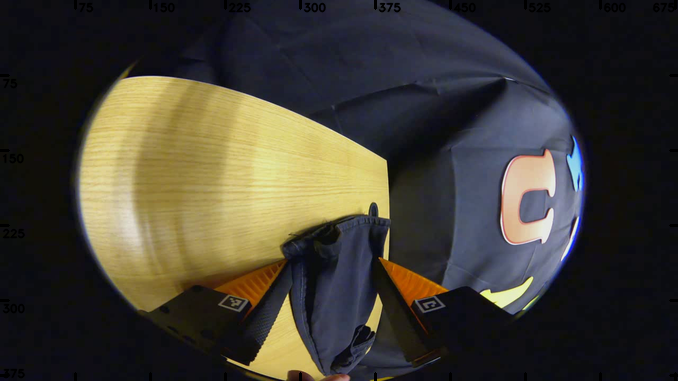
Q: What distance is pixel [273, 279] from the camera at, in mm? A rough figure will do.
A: The camera is 101 millimetres from pixel [273, 279].
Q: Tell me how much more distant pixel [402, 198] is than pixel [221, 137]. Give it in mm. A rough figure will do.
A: 330 millimetres more distance.
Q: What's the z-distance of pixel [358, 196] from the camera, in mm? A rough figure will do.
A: Looks like 287 millimetres.
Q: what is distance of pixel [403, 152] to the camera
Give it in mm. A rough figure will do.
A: I'd estimate 429 millimetres.
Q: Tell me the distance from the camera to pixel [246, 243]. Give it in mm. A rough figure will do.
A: The depth is 115 millimetres.
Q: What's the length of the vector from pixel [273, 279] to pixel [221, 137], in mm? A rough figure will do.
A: Approximately 124 millimetres.
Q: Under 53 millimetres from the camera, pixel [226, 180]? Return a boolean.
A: false
